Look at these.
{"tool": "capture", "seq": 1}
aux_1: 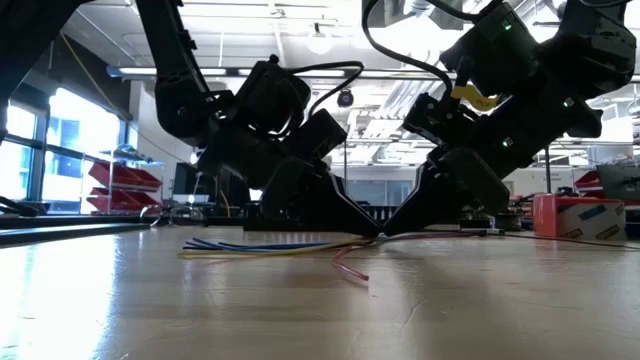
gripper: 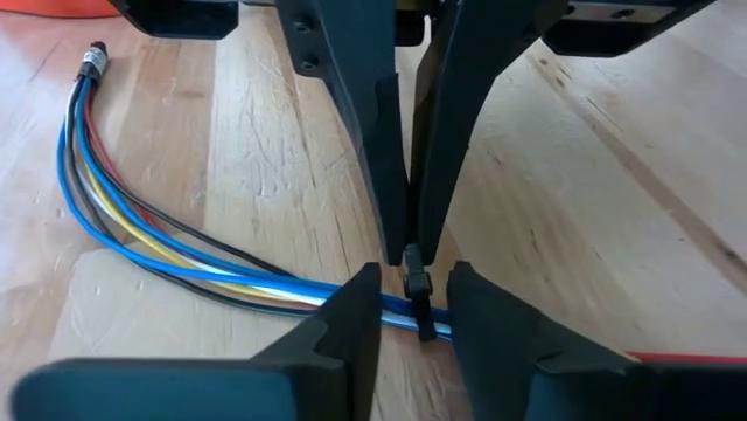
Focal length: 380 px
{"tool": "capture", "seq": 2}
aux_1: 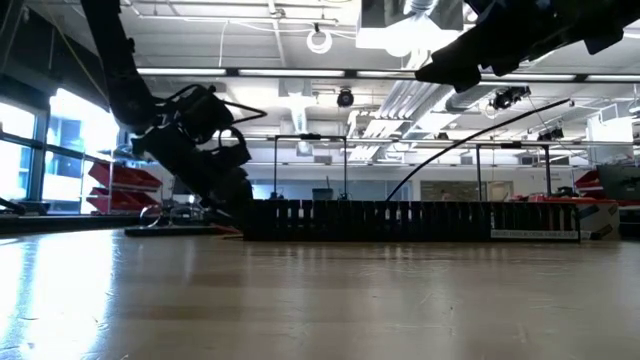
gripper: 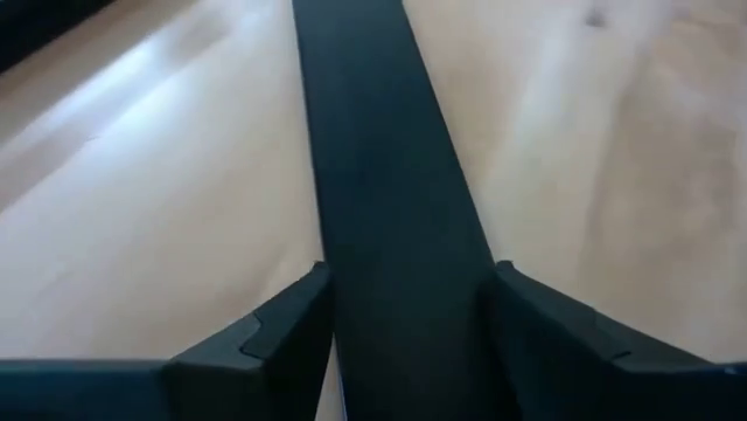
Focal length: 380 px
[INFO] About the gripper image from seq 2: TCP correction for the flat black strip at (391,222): Left: 0.6 cm, up: 1.9 cm.
